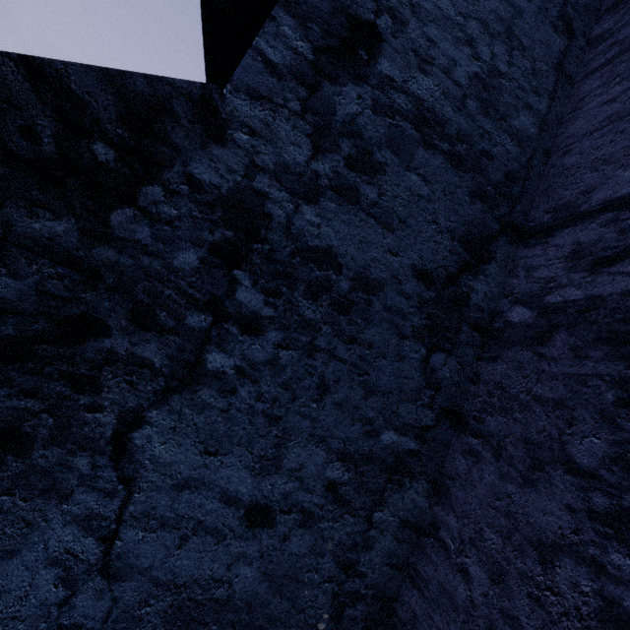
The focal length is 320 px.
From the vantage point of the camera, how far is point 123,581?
1633 mm

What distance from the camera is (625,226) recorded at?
1833 mm

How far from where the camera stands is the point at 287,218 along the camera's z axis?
1.98 metres

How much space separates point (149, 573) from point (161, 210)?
6.43ft

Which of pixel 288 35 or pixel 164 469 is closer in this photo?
pixel 164 469

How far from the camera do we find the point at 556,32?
279 cm

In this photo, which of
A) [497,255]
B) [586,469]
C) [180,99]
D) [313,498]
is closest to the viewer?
[586,469]

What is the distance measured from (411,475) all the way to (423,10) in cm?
339

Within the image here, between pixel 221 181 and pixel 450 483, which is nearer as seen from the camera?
pixel 221 181

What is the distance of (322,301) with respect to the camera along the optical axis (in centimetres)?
203

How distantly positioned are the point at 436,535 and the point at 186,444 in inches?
65.3

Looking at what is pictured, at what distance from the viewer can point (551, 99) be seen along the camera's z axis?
273 centimetres

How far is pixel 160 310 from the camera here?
68.6 inches

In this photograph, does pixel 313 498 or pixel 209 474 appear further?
pixel 313 498

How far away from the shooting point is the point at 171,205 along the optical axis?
178 centimetres

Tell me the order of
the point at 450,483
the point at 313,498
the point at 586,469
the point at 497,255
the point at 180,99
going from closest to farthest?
1. the point at 586,469
2. the point at 180,99
3. the point at 313,498
4. the point at 450,483
5. the point at 497,255

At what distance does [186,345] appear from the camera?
1.77 metres

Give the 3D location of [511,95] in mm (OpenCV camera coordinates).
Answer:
(1617, -1803, 2594)

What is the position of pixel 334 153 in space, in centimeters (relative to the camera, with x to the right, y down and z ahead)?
(13, -108, 210)

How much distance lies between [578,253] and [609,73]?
5.66 feet

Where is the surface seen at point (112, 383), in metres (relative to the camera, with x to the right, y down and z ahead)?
(-1.07, 0.36, 1.66)

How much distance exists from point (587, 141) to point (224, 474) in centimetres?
346

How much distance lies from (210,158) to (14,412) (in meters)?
1.65
